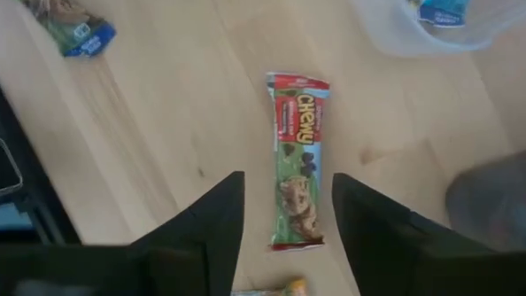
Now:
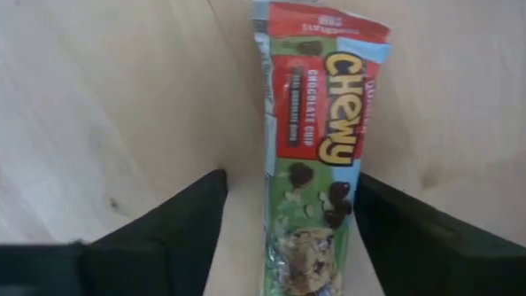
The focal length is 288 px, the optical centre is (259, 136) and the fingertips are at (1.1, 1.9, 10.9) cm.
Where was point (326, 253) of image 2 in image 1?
[304, 190]
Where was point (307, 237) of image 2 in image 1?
[294, 181]
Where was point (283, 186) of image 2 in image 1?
[281, 155]
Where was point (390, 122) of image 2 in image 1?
[339, 130]
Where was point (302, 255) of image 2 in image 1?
[292, 191]
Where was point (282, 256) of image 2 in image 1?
[283, 192]
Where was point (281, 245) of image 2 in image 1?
[281, 186]
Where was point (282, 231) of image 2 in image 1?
[282, 178]
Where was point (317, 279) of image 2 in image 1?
[301, 206]
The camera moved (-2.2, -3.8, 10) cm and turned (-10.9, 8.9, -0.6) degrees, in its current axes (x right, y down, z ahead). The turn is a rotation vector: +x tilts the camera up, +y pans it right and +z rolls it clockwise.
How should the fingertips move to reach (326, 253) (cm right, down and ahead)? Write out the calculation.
In image 1: (304, 190)
Lens distortion: small
Corrected for the turn = (304, 190) rotated by (10.9, -8.9, 0.6) degrees = (258, 134)
Parallax in y = 134 - 253 = -119 px
Pixels from centre = 134 - 136 = -2 px
Depth = (focal length * move down - pixels from centre * move ahead) / parallax = (288 * (-3.8) - (-2) * 10) / (-119) = (-1094.4 - (-20)) / (-119) = -1074.4 / (-119) = 9.0 cm
Right of the camera = (x - centre x) * depth / focal length = (326 - 259) * 9.0 / 288 = 2.1 cm
Down from the camera = (y - centre y) * depth / focal length = (253 - 136) * 9.0 / 288 = 3.7 cm
From the fingertips = (right, down, depth) - fingertips = (2.1, 3.7, 9.0) - (1.1, 1.9, 10.9) = (1.0, 1.8, -1.9) cm
Would the fingertips close on that exact spot? maybe
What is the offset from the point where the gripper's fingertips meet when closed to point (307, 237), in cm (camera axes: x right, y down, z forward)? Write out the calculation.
In image 1: (294, 181)
Lens distortion: small
Corrected for the turn = (294, 181) rotated by (10.9, -8.9, 0.6) degrees = (249, 126)
Parallax in y = 126 - 237 = -111 px
Pixels from centre = 126 - 136 = -10 px
Depth = (focal length * move down - pixels from centre * move ahead) / parallax = (288 * (-3.8) - (-10) * 10) / (-111) = (-1094.4 - (-100)) / (-111) = -994.4 / (-111) = 9.0 cm
Right of the camera = (x - centre x) * depth / focal length = (307 - 259) * 9.0 / 288 = 1.5 cm
Down from the camera = (y - centre y) * depth / focal length = (237 - 136) * 9.0 / 288 = 3.2 cm
From the fingertips = (right, down, depth) - fingertips = (1.5, 3.2, 9.0) - (1.1, 1.9, 10.9) = (0.4, 1.3, -1.9) cm
Would the fingertips close on that exact spot? yes
